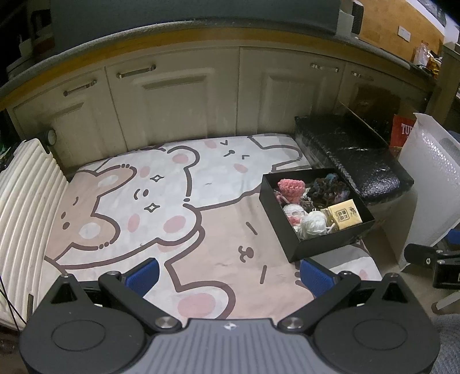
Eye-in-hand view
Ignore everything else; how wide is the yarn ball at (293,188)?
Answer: That'd be about 4.7 cm.
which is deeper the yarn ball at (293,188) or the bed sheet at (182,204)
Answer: the bed sheet
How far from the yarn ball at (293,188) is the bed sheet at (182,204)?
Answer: Looks like 24.0 cm.
